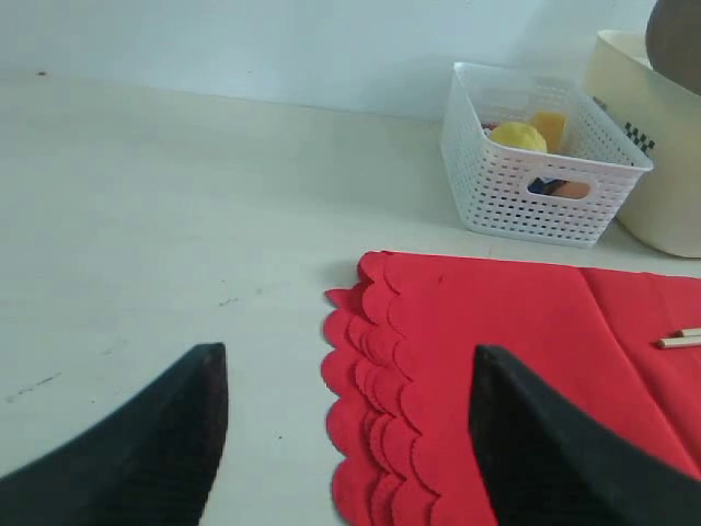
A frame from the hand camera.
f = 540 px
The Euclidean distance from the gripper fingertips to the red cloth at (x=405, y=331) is 10 inches.
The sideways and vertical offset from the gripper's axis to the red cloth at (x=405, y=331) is 1 inch to the right and 5 inches down.
